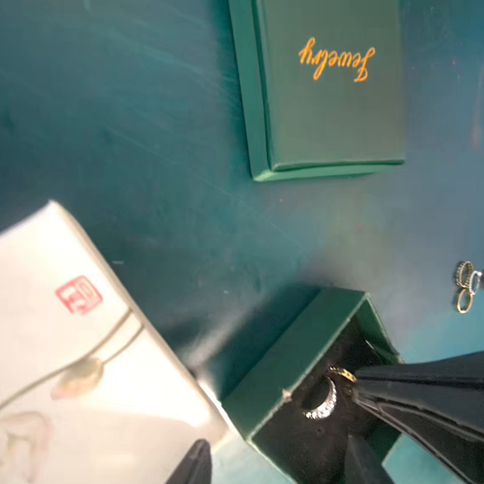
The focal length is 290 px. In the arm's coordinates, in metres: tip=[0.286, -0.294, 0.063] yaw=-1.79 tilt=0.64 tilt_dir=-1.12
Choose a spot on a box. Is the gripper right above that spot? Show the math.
Box: at (265, 393)
Spot straight below the gripper: (227, 378)
Gap right in the image: about 0.011 m
Gap up in the image: about -0.002 m
Image right, in the arm's axes = (cos(yaw), sin(yaw)) = (cos(-1.79), sin(-1.79)) = (-0.217, -0.976)
Image up, in the arm's axes = (-sin(yaw), cos(yaw)) = (0.976, -0.217)
Move = gap right * image right + gap up * image up = 0.011 * (-0.217, -0.976) + (-0.002) * (0.976, -0.217) = (-0.004, -0.010) m
New position = tip + move = (0.286, -0.294) + (-0.004, -0.010) = (0.282, -0.304) m
Length of the move = sqrt((-0.004)^2 + (-0.010)^2) = 0.011 m
Lined up (within 0.02 m)? 0.011 < 0.02, so yes
